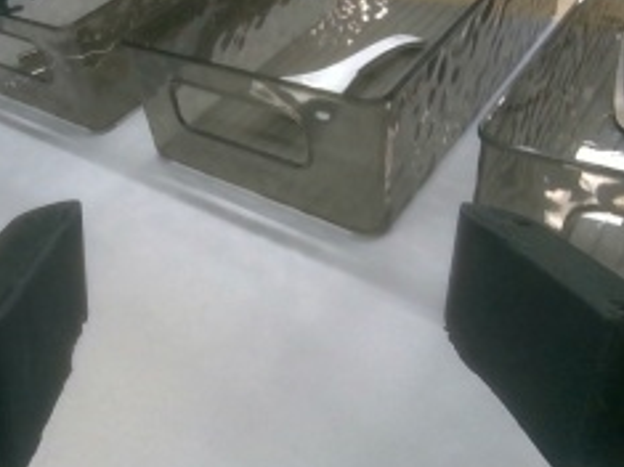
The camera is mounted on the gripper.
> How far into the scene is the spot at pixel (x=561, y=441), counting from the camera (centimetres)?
It's about 8.0 centimetres away.
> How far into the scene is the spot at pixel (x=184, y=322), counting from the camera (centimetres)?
It's about 25.2 centimetres away.
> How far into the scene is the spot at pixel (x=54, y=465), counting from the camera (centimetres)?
It's about 20.8 centimetres away.
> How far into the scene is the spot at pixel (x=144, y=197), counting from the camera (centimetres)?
It's about 31.3 centimetres away.
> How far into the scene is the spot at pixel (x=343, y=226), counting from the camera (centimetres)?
It's about 28.3 centimetres away.
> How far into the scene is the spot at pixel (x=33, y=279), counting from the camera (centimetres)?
It's about 5.9 centimetres away.
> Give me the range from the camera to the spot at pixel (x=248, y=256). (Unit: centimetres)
27.8 centimetres from the camera.
